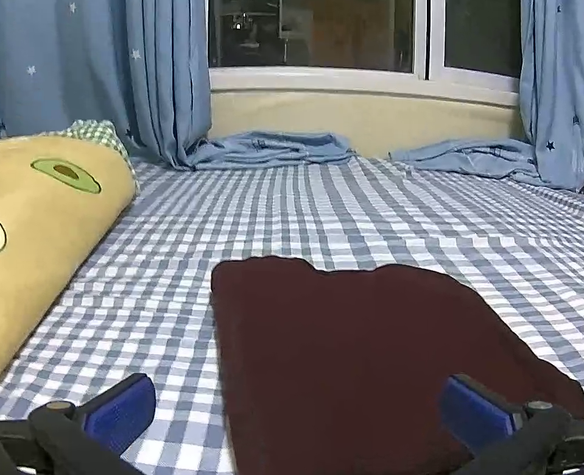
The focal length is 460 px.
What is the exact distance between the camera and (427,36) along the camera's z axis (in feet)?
5.041

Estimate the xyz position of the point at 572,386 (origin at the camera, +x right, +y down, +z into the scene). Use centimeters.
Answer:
(24.0, 12.4, 31.3)

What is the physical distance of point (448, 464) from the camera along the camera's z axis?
26.5cm

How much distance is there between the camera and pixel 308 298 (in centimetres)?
47.6

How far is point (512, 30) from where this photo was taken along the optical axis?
1500 millimetres

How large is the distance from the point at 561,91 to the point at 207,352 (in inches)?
56.47

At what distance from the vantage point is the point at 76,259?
0.608 metres

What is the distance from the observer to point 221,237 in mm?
764

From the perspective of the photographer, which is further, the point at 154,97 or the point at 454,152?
the point at 454,152

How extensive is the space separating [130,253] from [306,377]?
0.446 meters

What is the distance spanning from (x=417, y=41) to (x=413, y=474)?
163.0cm

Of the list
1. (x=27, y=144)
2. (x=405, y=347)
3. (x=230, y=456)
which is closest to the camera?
(x=230, y=456)

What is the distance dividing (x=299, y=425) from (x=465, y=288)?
11.48 inches

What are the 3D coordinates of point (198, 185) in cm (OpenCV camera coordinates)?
(-24.4, -13.7, 115.7)

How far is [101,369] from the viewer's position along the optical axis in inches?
15.62

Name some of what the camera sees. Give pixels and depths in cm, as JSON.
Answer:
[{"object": "blue-and-white checked bed sheet", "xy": [508, 237], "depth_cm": 77.3}]

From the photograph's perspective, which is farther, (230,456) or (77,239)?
(77,239)

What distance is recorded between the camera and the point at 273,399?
331 mm
